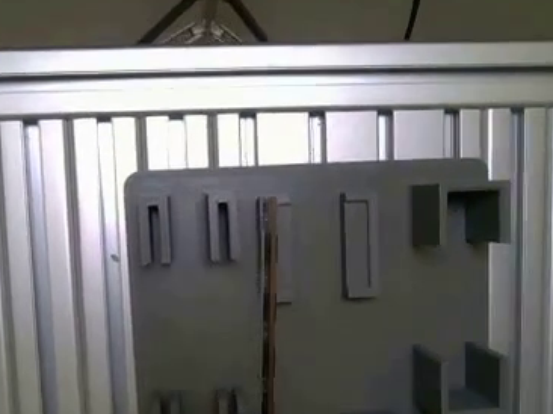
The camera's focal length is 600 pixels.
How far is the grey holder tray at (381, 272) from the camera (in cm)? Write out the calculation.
True size ≈ 20.5 cm
Opposite edges: (133, 321), (487, 321)
Size in the image = 487 − 133 = 354 px
Depth = focal length × true size ÷ size in the image = 600 × 20.5 ÷ 354 = 34.7 cm
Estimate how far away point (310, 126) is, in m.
0.338
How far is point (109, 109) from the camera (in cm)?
32.7
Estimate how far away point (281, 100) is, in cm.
33.4
